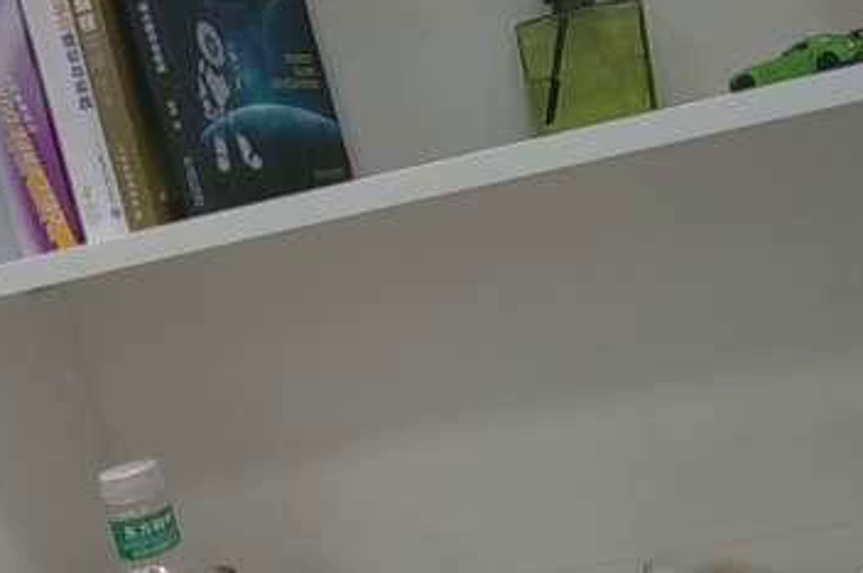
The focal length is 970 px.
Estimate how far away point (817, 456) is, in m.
0.753
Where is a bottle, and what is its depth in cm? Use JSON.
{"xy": [587, 50], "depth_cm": 67.5}
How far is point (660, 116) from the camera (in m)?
0.462
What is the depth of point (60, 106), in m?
0.582
